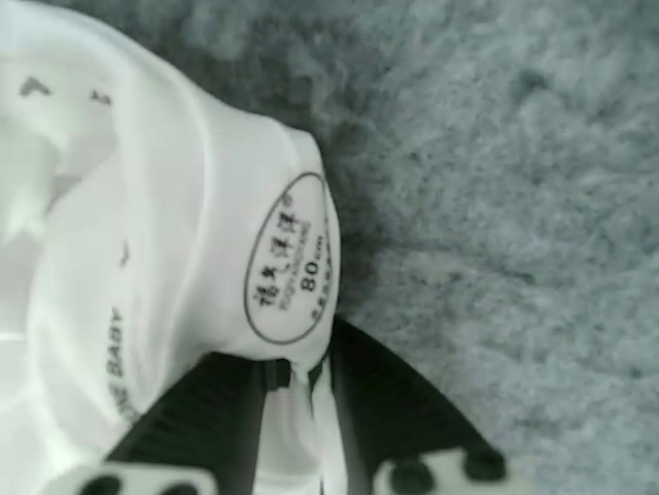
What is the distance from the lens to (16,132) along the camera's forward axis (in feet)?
0.305

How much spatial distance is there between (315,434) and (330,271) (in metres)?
0.047

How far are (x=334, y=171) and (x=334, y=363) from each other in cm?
4.5

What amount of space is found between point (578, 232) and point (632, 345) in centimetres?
3.9

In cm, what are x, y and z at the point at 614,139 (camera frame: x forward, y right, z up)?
(9.2, 5.6, 2.1)

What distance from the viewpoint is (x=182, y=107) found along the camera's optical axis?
0.086 meters

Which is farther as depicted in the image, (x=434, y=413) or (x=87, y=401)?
(x=87, y=401)

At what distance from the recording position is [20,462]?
0.120 meters

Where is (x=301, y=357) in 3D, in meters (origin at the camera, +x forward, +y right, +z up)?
(0.107, -0.006, -0.025)

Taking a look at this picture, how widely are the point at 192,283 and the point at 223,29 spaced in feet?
0.157

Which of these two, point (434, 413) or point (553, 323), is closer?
point (434, 413)

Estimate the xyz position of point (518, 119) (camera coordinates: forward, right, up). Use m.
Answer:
(0.090, 0.037, 0.025)

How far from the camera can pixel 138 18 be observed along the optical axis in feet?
0.260

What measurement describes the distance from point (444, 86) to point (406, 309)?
5.1 cm

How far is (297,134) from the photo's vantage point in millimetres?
88

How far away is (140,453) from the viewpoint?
8.1cm

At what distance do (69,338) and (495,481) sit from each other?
0.093 metres

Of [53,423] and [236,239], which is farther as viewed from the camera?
[53,423]

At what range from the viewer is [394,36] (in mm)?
82

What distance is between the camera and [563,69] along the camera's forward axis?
85mm

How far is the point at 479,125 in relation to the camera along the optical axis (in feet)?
0.295
